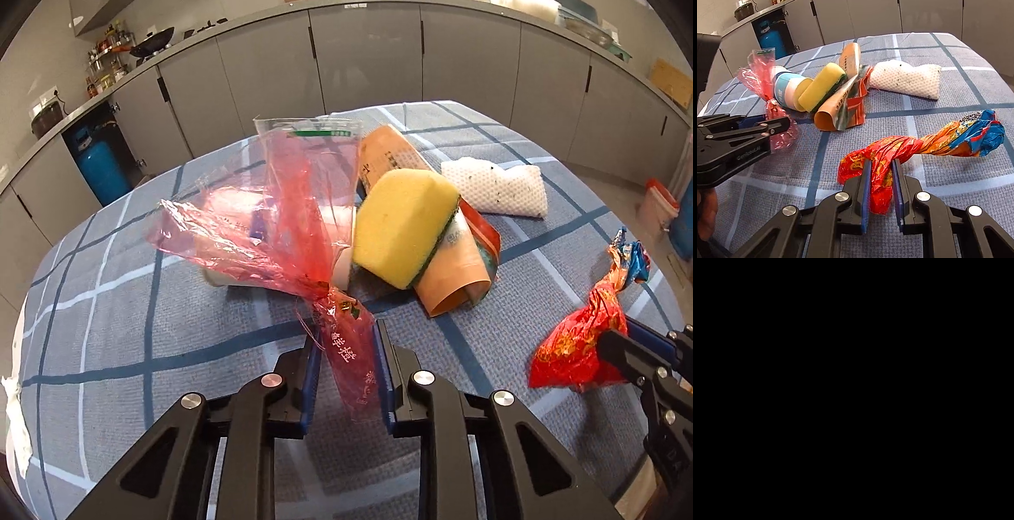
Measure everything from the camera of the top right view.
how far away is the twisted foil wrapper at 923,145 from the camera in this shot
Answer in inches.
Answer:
4.9 in
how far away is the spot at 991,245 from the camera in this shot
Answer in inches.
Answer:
1.6 in
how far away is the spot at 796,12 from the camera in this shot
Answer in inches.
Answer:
53.6 in
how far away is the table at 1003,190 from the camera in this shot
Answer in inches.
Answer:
4.0 in
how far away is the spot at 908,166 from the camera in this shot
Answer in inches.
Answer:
6.0 in
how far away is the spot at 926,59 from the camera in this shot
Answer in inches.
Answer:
11.1 in
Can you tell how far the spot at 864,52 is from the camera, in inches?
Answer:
14.0 in
